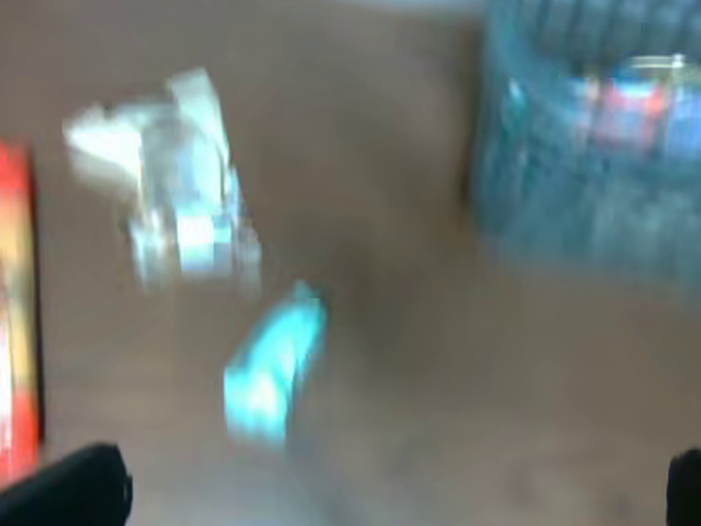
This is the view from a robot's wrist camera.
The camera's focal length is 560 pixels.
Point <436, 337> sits 0.55 meters from the camera.
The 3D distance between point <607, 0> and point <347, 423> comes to 0.46 meters.
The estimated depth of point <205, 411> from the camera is 0.52 meters.
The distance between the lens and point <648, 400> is 0.53 meters.
